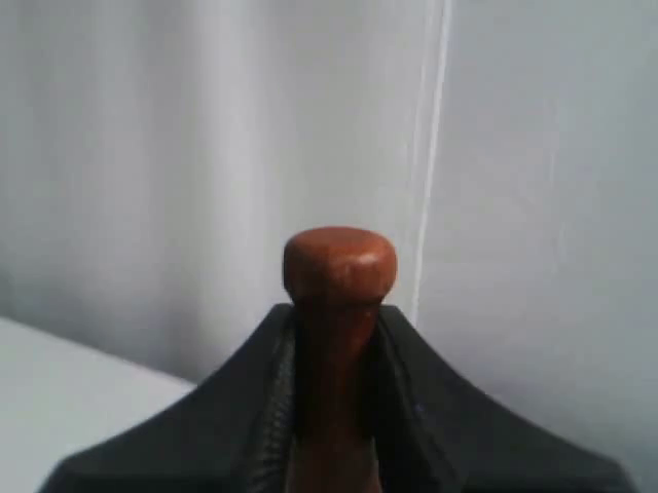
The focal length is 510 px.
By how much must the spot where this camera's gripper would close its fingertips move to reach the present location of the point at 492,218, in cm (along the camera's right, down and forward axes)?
(15.2, -4.1, 35.3)

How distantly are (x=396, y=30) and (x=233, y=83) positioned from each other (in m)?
0.182

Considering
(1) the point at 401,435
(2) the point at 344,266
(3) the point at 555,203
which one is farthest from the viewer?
(3) the point at 555,203

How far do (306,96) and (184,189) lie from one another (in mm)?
198

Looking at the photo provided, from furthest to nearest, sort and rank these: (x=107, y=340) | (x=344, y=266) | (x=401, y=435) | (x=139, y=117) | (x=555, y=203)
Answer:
(x=107, y=340), (x=139, y=117), (x=555, y=203), (x=344, y=266), (x=401, y=435)

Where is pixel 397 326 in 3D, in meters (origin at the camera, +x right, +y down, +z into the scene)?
(0.014, 0.021, 0.105)

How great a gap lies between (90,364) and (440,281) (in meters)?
0.413

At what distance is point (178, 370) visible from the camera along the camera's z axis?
2.252 feet

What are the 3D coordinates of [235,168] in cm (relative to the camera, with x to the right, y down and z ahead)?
(-10.2, -6.4, 56.6)

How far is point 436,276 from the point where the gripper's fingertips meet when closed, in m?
0.402

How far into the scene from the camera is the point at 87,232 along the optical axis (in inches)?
27.57

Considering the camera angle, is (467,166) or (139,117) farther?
(139,117)

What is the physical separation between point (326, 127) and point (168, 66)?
0.662 ft

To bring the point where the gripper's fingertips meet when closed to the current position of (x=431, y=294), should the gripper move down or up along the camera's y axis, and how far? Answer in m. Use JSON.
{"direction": "down", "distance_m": 0.035}

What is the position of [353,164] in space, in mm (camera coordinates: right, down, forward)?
(25, -62, 507)

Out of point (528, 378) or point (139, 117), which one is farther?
point (139, 117)

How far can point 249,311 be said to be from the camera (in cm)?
61.0

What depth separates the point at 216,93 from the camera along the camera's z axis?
1.806ft

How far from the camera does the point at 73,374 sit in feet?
1.890

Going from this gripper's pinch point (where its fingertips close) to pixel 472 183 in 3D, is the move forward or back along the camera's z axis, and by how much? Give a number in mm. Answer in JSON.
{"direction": "forward", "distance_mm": 353}

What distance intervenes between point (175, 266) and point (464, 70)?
41.5 cm

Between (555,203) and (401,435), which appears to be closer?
(401,435)

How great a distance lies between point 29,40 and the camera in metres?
0.654

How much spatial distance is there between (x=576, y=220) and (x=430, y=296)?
15.3cm

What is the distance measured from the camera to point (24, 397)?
531 mm

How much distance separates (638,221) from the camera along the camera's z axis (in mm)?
421

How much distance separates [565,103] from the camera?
1.399 ft
